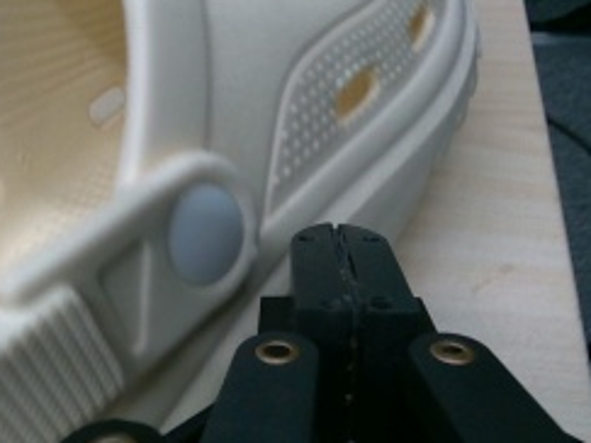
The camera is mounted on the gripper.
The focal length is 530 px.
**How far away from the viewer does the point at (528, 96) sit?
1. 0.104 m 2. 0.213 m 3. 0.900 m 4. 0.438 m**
2

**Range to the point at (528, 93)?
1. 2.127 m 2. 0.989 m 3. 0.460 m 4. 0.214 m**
4

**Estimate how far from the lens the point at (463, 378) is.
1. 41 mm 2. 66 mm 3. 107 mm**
2

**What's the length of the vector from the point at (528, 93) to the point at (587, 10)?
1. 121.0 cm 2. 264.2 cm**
1

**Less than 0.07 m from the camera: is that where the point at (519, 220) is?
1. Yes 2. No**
2

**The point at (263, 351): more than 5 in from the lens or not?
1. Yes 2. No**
2

